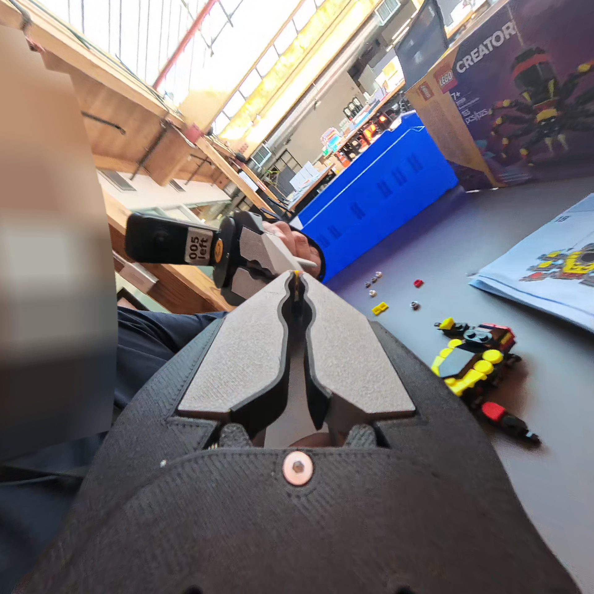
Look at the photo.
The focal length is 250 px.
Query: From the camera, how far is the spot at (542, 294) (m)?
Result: about 0.143 metres
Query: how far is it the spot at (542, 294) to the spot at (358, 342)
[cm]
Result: about 13.4 centimetres
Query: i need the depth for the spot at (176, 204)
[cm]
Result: about 472.6 centimetres
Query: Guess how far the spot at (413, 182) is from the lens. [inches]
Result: about 13.7 inches
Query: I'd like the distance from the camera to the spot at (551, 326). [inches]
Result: about 5.7 inches
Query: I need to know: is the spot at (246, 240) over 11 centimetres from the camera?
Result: yes
